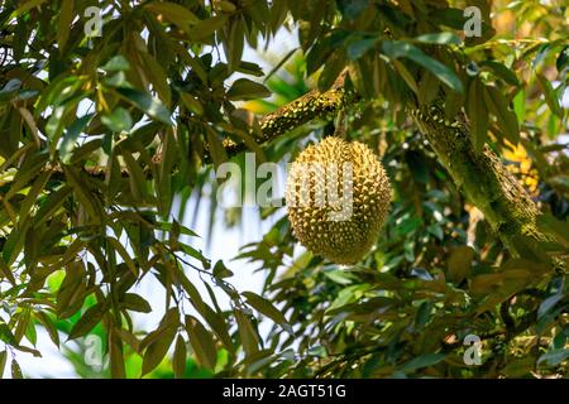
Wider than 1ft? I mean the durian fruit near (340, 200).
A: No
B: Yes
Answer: A
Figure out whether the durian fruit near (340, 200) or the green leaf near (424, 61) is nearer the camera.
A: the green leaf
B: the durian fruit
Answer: A
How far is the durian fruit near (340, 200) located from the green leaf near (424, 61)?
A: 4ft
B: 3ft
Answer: B
